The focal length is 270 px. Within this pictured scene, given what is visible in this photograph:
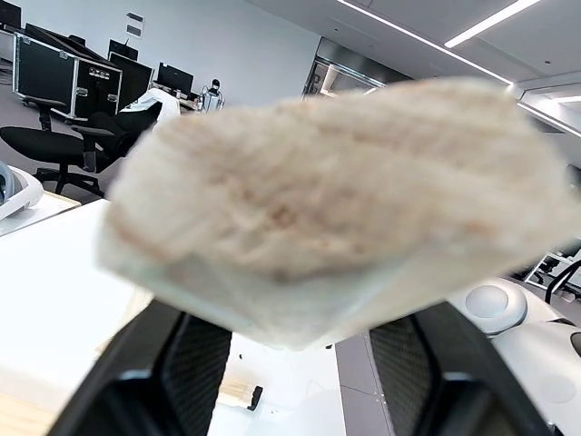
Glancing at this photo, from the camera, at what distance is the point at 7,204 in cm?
51.0

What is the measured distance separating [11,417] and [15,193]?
1.534 ft

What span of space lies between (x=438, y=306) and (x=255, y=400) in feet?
1.351

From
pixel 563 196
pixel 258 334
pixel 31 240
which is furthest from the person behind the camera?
pixel 31 240

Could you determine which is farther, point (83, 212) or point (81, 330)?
point (83, 212)

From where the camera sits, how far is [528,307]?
0.249 metres

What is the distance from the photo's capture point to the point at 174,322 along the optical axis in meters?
0.061

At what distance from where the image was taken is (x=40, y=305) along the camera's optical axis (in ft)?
1.385

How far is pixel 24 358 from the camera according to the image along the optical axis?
0.347 metres

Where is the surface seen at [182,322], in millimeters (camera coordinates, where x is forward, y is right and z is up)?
(61, -25, -19)

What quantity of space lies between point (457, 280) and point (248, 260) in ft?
0.122

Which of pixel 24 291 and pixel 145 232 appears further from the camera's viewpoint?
pixel 24 291

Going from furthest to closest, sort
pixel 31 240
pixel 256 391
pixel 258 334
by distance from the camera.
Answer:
pixel 31 240
pixel 256 391
pixel 258 334

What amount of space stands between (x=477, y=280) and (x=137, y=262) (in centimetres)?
6.0

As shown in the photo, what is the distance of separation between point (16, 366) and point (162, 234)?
18.29 inches

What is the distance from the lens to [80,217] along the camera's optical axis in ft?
2.156

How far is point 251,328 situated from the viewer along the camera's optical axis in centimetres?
6.3

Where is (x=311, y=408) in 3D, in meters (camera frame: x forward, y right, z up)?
(0.444, 0.024, -0.274)

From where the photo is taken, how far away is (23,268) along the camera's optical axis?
47.0 centimetres

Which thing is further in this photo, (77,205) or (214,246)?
(77,205)

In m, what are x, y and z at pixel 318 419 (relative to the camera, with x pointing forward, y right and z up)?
(0.432, 0.034, -0.284)

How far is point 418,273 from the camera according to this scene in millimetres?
47

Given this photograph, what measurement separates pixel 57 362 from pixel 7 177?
42.1 cm
